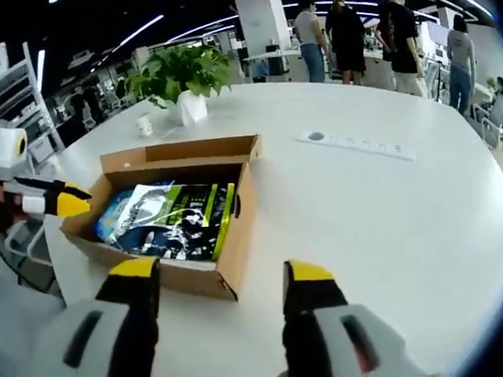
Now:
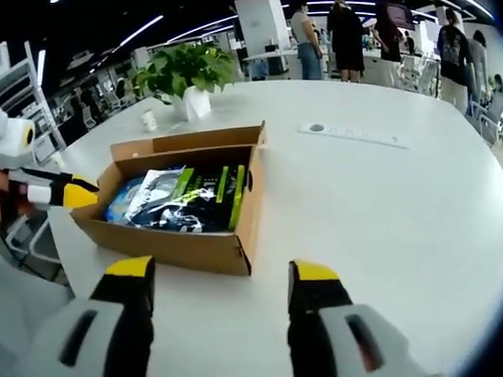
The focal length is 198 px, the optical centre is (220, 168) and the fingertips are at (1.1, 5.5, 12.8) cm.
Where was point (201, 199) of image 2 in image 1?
[187, 222]
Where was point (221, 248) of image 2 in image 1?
[204, 279]
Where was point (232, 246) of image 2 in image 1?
[214, 279]
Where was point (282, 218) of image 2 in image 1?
[276, 233]
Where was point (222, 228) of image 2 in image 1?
[206, 257]
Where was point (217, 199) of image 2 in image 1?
[203, 222]
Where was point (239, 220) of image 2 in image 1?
[223, 251]
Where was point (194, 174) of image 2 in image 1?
[181, 193]
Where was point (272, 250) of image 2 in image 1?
[263, 266]
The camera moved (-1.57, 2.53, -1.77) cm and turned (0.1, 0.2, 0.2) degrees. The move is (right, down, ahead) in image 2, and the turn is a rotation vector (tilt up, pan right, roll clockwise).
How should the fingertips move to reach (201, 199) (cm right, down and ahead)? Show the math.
Same point in image 1: (187, 222)
Lens distortion: small
Corrected for the turn = (187, 222) rotated by (-0.1, -0.2, -0.2) degrees = (186, 223)
Disparity in y = 223 - 199 = 24 px
Pixels from centre = 223 - 168 = 55 px
Depth = (focal length × move down - pixels from centre × move ahead) / disparity = (198 × 2.53 - 55 × (-1.77)) / 24 = (500.94 - (-97.35)) / 24 = 598.29 / 24 = 24.9 cm
Right of the camera = (x - centre x) × depth / focal length = (201 - 220) × 24.9 / 198 = -2.4 cm
Down from the camera = (y - centre y) × depth / focal length = (199 - 168) × 24.9 / 198 = 3.9 cm
From the fingertips = (right, down, depth) - fingertips = (-2.4, 3.9, 24.9) - (1.1, 5.5, 12.8) = (-3.5, -1.6, 12.1) cm
If I closed now, would that point be between the fingertips? no
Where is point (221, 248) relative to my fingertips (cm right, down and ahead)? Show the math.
Same point in image 1: (204, 279)
Lens distortion: too large to triangulate
Depth ≈ 17.8 cm
Right of the camera ≈ 0.0 cm
Down from the camera ≈ 7.6 cm
From the fingertips = (right, down, depth) - fingertips = (0.0, 7.6, 17.8) - (1.1, 5.5, 12.8) = (-1.1, 2.1, 5.0) cm
If I closed now, would that point be between the fingertips? no
